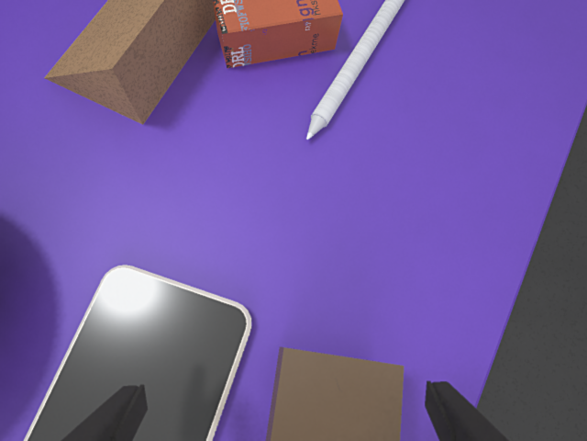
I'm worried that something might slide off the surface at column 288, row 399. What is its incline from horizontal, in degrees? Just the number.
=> 0
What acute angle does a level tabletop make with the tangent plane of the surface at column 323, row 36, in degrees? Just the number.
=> 90
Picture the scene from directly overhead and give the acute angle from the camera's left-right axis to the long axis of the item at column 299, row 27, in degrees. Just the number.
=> 15
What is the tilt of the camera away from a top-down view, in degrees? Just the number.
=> 18
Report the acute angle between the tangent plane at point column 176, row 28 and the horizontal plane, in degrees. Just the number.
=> 90
